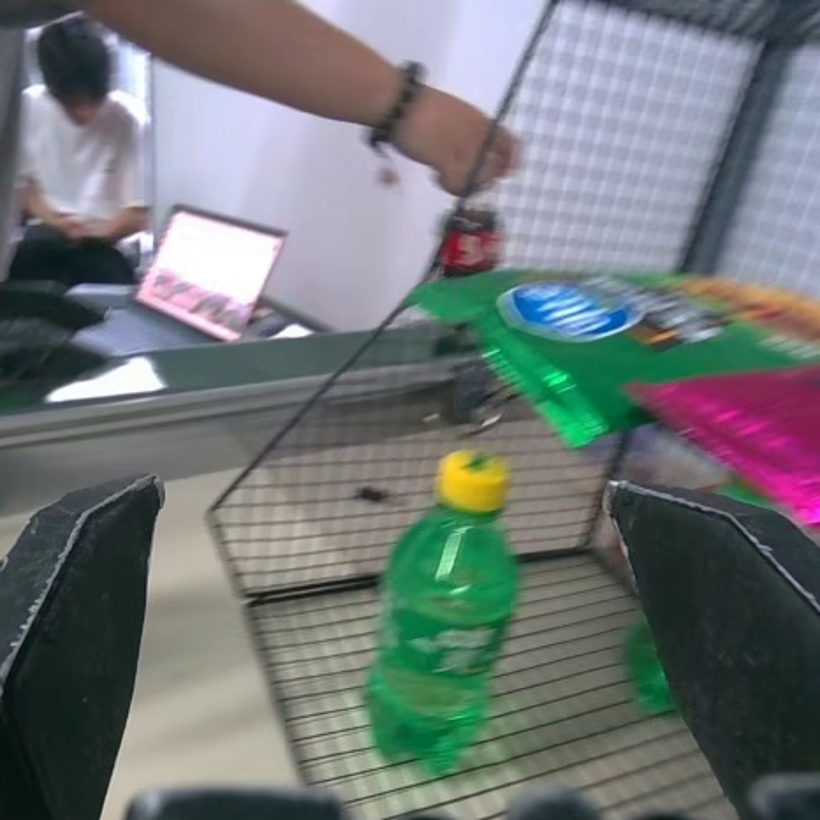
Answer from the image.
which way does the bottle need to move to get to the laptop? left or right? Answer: left
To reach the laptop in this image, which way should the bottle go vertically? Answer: up
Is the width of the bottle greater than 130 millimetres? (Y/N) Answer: N
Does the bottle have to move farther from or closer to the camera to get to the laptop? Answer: farther
